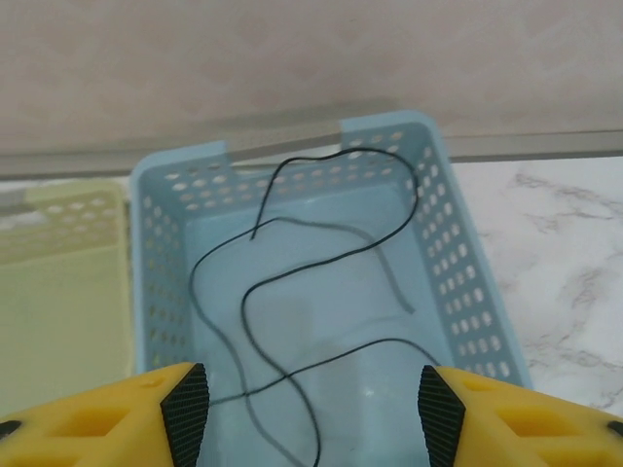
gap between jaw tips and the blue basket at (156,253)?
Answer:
I estimate 197 mm.
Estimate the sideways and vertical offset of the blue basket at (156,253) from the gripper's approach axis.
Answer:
Shift 106 mm to the left and 50 mm down.
